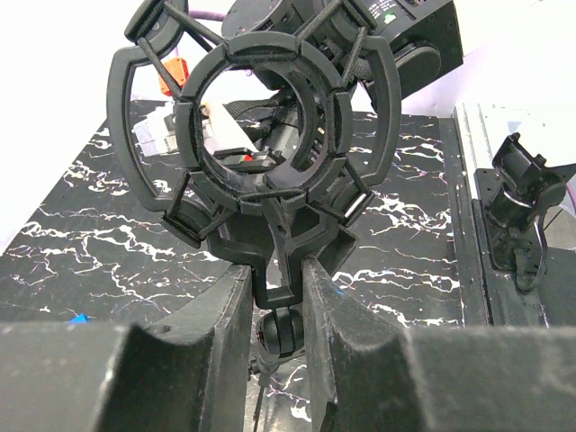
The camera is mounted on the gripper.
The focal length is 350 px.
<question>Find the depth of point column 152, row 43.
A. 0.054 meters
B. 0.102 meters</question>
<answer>B</answer>
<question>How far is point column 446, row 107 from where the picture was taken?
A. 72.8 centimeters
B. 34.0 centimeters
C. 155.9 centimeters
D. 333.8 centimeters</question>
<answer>A</answer>
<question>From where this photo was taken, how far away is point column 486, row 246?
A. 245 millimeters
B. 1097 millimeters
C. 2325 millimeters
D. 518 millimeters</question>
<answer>D</answer>
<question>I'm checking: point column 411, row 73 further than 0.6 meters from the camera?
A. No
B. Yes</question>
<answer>A</answer>
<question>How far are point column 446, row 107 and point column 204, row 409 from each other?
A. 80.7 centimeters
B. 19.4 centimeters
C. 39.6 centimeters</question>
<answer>A</answer>
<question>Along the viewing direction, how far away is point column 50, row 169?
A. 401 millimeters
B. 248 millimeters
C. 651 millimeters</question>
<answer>C</answer>
